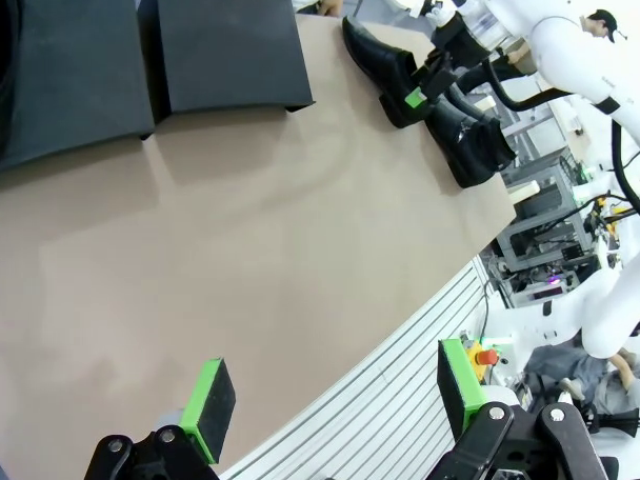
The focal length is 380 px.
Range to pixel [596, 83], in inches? 17 inches
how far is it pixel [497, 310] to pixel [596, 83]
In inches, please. 27 inches
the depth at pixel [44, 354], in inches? 11 inches
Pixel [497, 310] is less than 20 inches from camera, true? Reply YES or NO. NO
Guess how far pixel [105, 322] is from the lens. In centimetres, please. 34 centimetres
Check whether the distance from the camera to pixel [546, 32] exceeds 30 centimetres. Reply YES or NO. YES
